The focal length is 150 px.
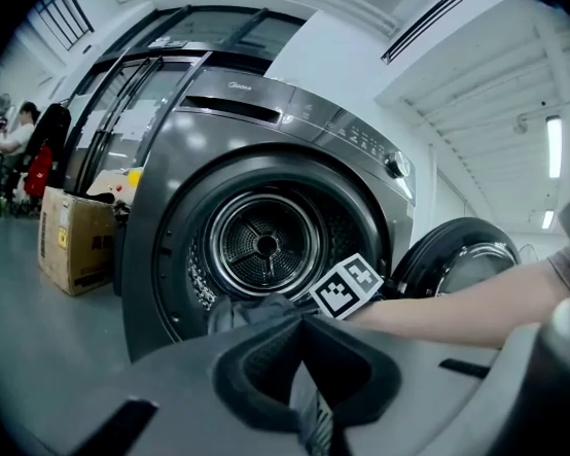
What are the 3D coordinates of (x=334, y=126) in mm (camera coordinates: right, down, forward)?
(94, -204, 271)

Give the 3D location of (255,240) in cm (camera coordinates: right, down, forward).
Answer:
(-13.9, 5.8, 72.9)

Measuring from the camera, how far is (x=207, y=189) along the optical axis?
0.239m

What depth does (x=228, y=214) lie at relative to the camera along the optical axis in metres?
0.692

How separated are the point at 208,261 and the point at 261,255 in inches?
9.62

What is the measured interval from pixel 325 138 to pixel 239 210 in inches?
21.34

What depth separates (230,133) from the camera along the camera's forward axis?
0.767 ft

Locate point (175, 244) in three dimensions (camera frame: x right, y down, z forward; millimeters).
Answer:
(-180, 24, 229)

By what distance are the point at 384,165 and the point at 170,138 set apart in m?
0.427

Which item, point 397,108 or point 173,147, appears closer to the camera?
point 173,147

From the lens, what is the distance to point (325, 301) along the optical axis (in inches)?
8.23

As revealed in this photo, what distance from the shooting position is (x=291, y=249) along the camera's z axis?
76.5cm

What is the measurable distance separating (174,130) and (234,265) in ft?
1.962

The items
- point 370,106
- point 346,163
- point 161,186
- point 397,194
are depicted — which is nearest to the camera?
point 161,186

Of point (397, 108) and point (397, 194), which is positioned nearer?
point (397, 194)

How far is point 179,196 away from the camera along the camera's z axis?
226mm

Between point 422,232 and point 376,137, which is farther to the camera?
point 422,232

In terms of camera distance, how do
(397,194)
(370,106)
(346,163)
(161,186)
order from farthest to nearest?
1. (370,106)
2. (397,194)
3. (346,163)
4. (161,186)

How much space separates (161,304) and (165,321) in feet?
0.107

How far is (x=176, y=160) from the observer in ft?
0.720

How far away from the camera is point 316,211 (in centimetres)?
75.5

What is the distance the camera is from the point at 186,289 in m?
0.233

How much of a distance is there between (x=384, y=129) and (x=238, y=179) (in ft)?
6.335
